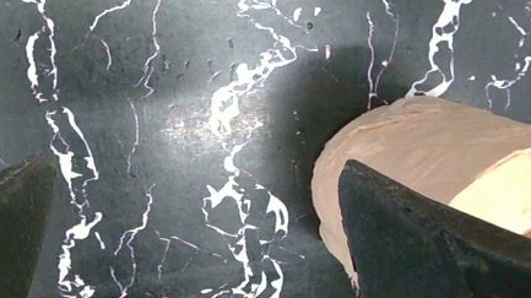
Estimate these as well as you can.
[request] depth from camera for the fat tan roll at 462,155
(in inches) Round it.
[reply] roughly 8 inches
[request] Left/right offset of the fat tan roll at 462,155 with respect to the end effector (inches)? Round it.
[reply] 4 inches right
